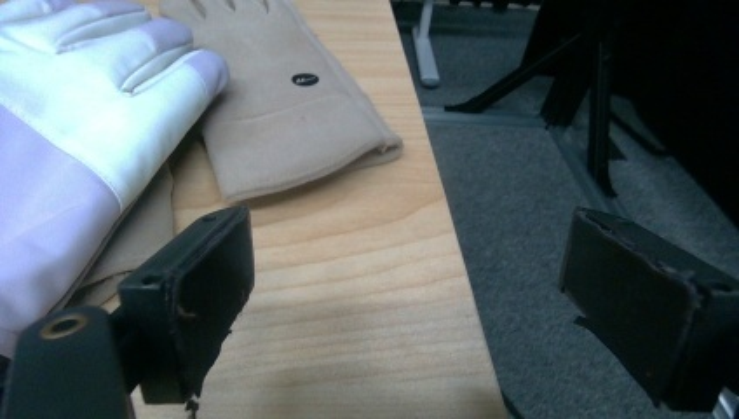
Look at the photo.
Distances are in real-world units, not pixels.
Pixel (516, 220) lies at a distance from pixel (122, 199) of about 1.017 m.
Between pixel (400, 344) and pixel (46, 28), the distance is 0.181 m.
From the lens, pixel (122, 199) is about 0.124 m away.
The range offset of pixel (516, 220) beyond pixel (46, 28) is 0.871 m.
